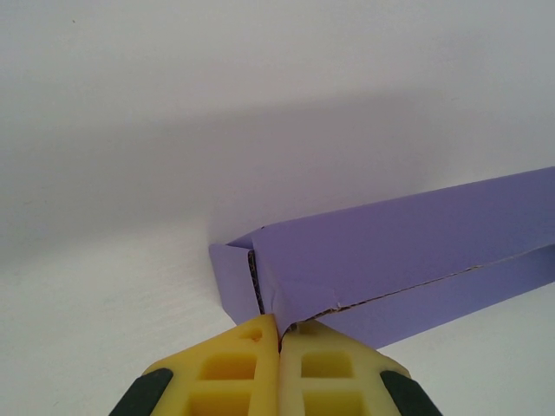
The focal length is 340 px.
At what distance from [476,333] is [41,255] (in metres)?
0.288

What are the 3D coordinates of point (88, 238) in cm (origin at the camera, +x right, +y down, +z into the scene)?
(-10.0, 1.7, 18.2)

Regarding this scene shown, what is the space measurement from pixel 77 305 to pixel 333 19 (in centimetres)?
24.5

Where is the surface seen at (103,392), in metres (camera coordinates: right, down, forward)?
(-0.090, 0.096, 0.176)

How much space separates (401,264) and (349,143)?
14.8 cm

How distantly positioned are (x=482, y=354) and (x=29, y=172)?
319mm

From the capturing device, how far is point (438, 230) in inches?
4.57

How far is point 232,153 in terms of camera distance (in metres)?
0.210

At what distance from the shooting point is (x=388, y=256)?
104 mm

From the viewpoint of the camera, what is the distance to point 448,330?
242mm

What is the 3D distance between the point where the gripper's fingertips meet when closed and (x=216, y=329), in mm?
115

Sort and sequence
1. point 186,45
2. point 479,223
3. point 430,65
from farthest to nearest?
point 430,65 > point 186,45 > point 479,223

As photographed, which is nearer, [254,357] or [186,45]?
[254,357]

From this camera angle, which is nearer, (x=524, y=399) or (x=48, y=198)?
(x=48, y=198)

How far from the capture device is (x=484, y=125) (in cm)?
27.3

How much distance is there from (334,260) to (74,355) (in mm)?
154

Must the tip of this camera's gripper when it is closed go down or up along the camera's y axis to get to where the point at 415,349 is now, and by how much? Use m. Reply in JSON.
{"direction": "down", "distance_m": 0.063}

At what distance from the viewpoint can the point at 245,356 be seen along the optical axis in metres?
0.071

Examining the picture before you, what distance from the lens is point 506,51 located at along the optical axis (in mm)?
289

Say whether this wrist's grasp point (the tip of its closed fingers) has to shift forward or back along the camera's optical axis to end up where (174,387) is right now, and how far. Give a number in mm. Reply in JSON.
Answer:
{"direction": "back", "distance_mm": 35}

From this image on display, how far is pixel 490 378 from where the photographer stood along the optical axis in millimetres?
248

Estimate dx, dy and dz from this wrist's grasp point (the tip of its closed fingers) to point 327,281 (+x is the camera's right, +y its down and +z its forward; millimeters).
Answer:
(13, -14, 1)

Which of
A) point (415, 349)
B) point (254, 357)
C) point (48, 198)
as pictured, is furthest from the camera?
point (415, 349)

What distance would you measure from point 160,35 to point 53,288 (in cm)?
15.6

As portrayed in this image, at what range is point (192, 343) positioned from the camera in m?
0.192

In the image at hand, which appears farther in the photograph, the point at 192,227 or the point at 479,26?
the point at 479,26

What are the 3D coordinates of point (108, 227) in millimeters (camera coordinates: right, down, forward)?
(-91, 11, 185)
